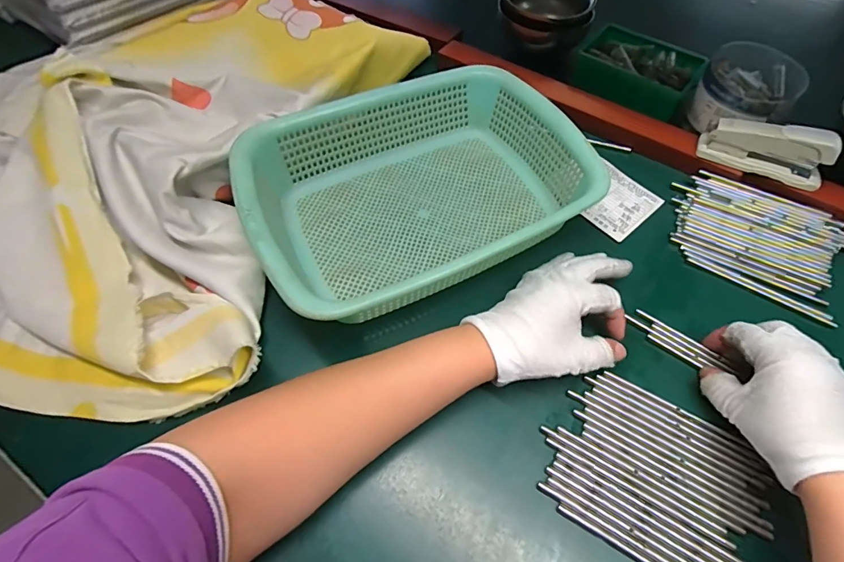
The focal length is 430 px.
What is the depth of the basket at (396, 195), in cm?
40.6
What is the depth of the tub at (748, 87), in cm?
49.3
